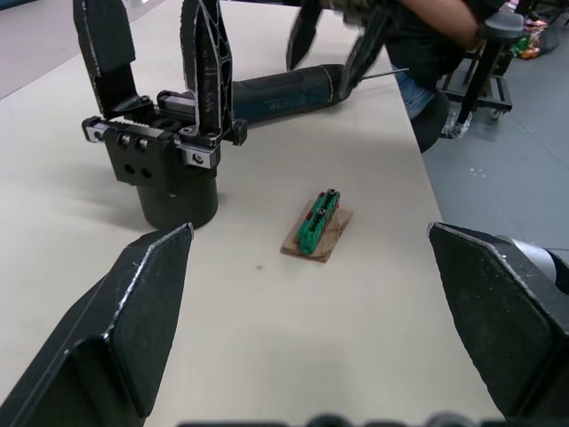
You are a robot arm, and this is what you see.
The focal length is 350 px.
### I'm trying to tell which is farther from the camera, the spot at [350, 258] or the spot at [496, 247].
the spot at [350, 258]

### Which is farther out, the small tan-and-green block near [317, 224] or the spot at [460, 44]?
the spot at [460, 44]

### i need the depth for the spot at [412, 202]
roughly 24.6 cm

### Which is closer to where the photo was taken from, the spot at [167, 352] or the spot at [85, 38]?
the spot at [167, 352]

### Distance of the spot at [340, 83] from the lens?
roughly 32.7 cm

